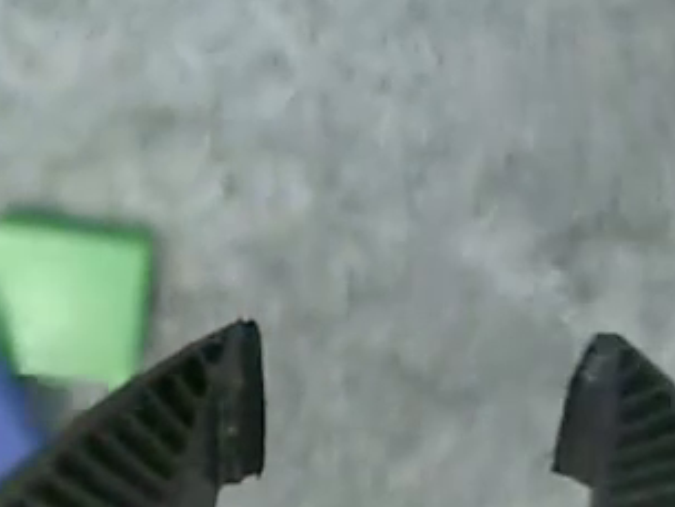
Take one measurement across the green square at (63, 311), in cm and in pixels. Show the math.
Physical size ≈ 3.8 cm
Edge pixels: (57, 379), (72, 220)
Apparent size = √((72 - 57)² + (379 - 220)²) = 160 px
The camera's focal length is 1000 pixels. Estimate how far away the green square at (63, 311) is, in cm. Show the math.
Distance = focal length × physical size / apparent size = 1000 × 3.8 / 160 = 23.8 cm
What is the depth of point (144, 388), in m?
0.11
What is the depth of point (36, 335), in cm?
23.1
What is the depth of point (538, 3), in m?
0.23
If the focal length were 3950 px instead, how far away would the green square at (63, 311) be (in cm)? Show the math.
Distance = focal length × physical size / apparent size = 3950 × 3.8 / 160 = 93.8 cm
